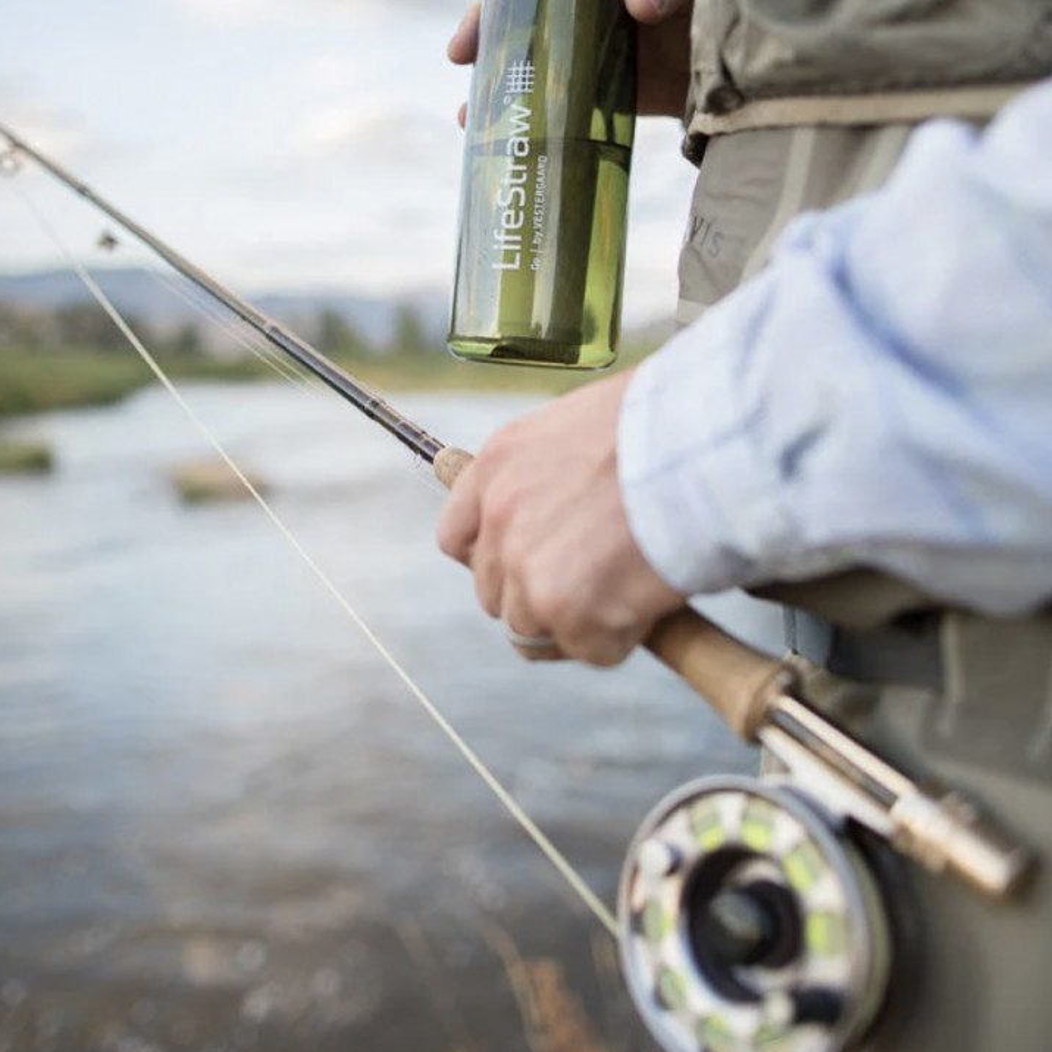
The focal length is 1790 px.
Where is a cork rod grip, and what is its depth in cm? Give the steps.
Location: (692, 647)
Opposite edges: (438, 453), (767, 707)
Span in the image = √((767 - 438)² + (707 - 453)²) = 416 px
Physical span ≈ 15.3 cm
Distance from the camera = focal length · physical span / span in the image = 1790 · 15.3 / 416 = 65.8 cm
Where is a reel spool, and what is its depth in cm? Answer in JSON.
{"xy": [751, 929], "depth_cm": 61.9}
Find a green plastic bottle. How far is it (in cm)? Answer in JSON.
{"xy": [553, 115], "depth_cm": 84.1}
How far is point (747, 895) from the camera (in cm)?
62.6
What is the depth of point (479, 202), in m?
0.852
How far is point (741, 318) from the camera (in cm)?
58.6
